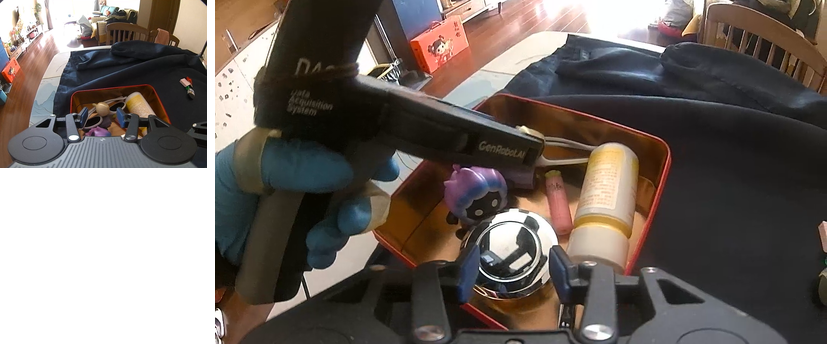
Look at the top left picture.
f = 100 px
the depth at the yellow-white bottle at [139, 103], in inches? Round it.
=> 7 in.
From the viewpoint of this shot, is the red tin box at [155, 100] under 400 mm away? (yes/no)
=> Yes.
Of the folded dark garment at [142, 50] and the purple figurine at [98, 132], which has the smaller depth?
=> The purple figurine.
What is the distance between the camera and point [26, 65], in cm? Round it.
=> 162 cm.
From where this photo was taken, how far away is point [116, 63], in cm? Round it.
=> 34 cm.
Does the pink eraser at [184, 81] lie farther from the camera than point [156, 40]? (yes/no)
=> No.
